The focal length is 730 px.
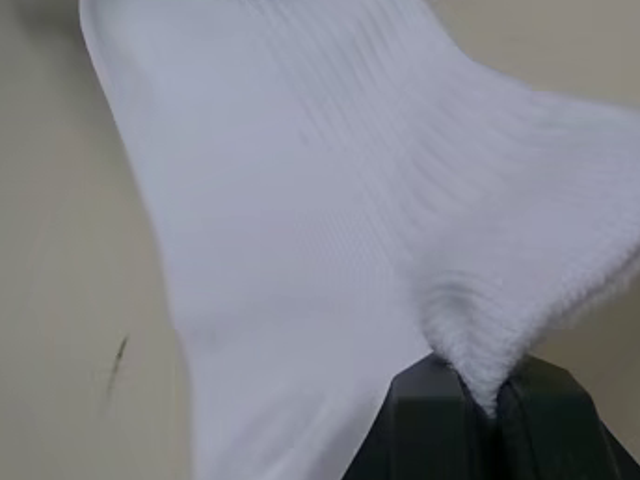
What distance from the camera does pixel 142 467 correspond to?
0.486ft

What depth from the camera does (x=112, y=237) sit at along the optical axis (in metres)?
0.193

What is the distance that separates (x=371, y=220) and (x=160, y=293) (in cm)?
6.0

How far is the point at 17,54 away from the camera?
265 millimetres

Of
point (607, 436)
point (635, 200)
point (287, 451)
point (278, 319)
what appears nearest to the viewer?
point (607, 436)

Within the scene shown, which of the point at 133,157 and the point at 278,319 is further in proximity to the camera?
the point at 133,157

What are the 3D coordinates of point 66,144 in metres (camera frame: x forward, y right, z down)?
(0.225, -0.073, -0.027)

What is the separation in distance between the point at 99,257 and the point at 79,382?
0.114 ft

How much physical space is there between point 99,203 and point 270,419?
0.101 meters

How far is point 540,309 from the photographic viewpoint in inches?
3.22

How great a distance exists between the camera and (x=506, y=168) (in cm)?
12.4

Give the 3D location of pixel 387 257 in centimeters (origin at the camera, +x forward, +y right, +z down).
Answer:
(13.0, 1.2, 0.3)

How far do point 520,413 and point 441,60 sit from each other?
4.21 inches

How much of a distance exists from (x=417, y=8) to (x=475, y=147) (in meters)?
0.059

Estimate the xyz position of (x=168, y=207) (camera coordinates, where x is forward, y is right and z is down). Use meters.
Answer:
(0.179, -0.035, -0.007)

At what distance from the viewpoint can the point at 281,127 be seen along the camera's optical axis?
0.572 ft

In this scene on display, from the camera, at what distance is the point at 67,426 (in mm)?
164

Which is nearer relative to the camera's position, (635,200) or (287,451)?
(635,200)

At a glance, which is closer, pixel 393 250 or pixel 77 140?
pixel 393 250

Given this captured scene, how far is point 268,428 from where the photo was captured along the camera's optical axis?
123 mm

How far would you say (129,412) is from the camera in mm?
159

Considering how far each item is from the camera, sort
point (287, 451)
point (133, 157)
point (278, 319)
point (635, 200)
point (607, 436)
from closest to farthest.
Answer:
point (607, 436) → point (635, 200) → point (287, 451) → point (278, 319) → point (133, 157)

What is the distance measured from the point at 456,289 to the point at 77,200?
14.1 centimetres
